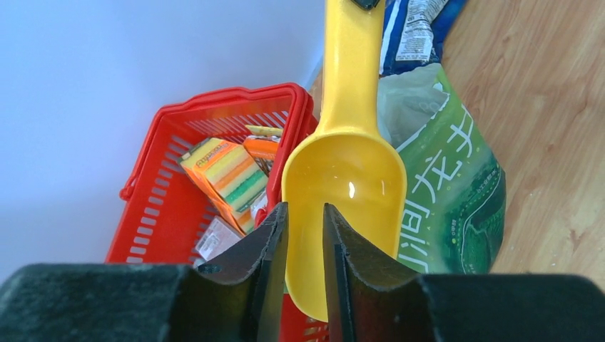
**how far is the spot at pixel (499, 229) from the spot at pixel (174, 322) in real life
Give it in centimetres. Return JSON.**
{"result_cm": 36.5}

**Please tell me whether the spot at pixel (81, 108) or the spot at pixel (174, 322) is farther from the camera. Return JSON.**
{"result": "spot at pixel (81, 108)"}

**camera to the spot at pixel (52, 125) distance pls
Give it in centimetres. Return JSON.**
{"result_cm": 42.0}

